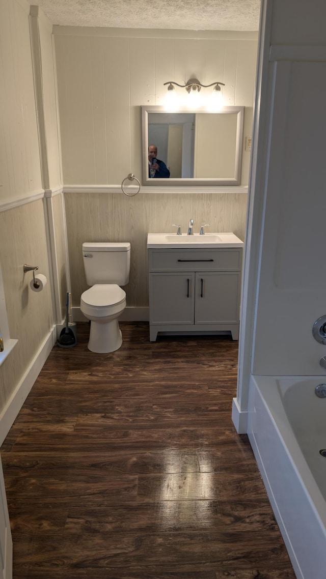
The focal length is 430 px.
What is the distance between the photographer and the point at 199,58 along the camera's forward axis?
3.42 m

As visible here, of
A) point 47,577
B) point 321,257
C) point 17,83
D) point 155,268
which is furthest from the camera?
point 155,268

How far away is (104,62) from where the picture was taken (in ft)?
11.2

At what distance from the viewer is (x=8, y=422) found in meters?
2.39

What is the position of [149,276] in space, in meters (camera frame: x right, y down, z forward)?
(-0.11, -0.11, 3.42)

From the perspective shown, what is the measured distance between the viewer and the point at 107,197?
370 cm

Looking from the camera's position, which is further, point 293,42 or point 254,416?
point 254,416

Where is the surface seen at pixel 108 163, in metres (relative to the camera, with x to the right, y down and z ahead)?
(-0.45, -1.05, 3.62)

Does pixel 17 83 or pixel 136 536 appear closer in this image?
pixel 136 536

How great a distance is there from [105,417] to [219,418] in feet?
2.21

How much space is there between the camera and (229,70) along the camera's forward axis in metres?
3.46

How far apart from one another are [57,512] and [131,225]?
244 centimetres

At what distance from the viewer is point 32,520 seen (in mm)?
1840

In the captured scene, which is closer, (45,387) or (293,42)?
(293,42)

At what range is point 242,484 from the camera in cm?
204

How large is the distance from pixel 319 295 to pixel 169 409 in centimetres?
113

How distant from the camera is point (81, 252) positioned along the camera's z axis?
3834mm

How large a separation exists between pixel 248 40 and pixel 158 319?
232cm

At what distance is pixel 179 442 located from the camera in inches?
91.7

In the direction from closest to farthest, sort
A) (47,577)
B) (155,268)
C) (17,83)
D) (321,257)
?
(47,577), (321,257), (17,83), (155,268)

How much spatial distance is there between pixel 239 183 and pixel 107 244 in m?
1.24

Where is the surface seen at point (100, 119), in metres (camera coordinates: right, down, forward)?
(-0.51, -1.38, 3.51)

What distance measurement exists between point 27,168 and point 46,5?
3.62ft
